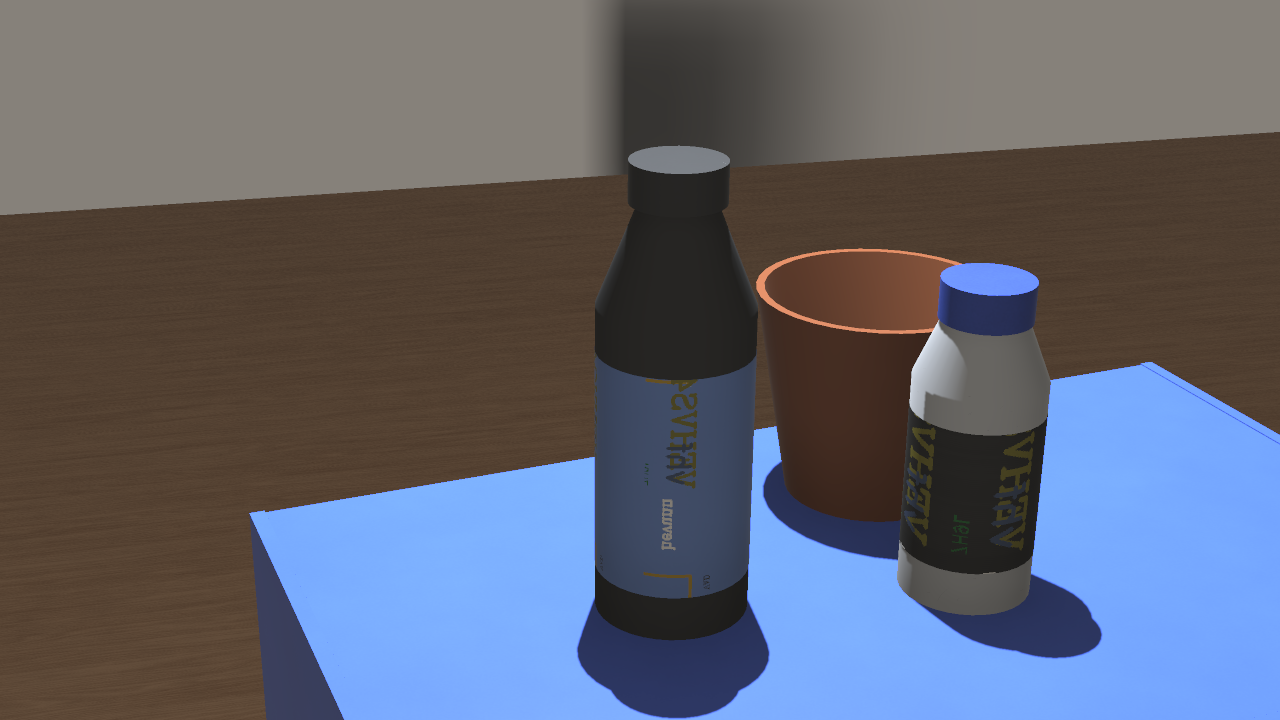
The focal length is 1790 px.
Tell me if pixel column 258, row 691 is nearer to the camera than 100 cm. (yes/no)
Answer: no
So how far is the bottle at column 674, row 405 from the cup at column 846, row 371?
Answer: 9.7 cm
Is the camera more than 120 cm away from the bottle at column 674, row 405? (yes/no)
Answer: no
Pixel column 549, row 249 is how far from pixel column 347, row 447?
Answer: 134.4 cm
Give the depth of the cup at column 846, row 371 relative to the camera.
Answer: 60.4 cm
